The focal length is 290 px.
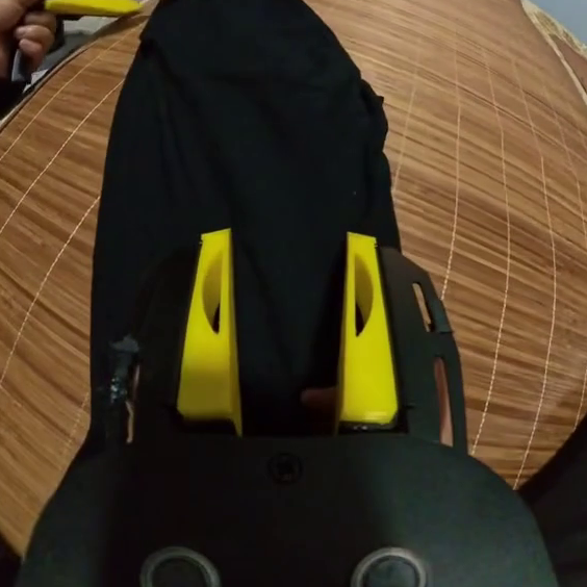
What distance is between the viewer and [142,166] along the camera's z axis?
310 mm

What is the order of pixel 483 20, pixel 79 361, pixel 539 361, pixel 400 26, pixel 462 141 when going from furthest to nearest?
pixel 483 20
pixel 400 26
pixel 462 141
pixel 539 361
pixel 79 361

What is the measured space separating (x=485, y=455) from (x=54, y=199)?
2.101 feet

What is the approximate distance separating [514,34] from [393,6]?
1.856 ft

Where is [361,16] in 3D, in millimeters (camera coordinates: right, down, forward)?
(164, -636, 469)

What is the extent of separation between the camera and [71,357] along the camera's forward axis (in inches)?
10.33

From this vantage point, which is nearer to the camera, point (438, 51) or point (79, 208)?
point (79, 208)

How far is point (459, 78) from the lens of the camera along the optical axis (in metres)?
0.442

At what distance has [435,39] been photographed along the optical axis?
479mm

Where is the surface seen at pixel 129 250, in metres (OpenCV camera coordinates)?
(-0.181, -0.043, 0.289)

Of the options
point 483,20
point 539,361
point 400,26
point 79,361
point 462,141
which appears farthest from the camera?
point 483,20

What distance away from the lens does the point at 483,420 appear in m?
0.301

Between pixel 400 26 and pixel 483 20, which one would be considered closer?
pixel 400 26

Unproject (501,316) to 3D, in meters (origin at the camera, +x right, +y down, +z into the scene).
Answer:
(0.272, 0.040, 0.329)

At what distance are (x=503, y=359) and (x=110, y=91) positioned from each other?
0.700m

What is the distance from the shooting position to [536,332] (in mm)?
329

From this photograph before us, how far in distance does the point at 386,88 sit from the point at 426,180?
7.71 inches

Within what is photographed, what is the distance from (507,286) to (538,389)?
15.5 cm

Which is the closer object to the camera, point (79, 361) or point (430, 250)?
point (79, 361)

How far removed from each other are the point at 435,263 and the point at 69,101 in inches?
24.37

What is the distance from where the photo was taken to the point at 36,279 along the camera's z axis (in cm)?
27.2

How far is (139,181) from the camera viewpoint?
30.6 cm

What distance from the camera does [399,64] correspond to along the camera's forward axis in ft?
1.406
